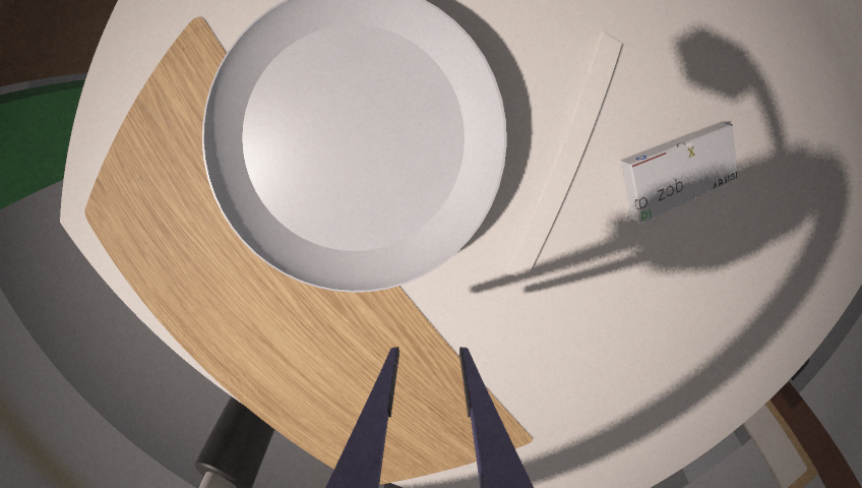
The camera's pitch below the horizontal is 65°.
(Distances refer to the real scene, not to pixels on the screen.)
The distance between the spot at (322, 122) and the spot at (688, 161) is 0.189 meters.
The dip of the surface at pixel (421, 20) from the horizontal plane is 40°.
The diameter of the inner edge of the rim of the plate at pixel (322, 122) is 0.144 meters.
